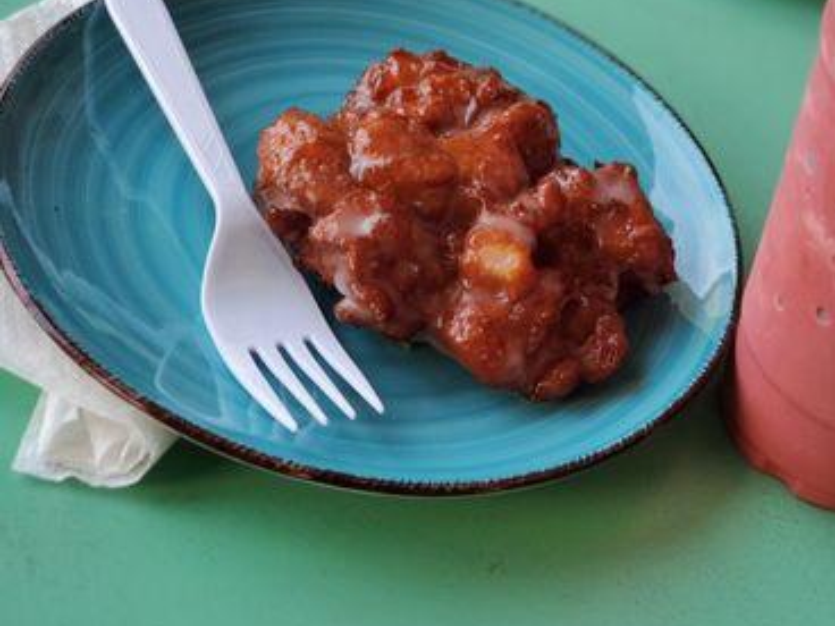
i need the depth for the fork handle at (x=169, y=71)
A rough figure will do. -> Approx. 621 mm
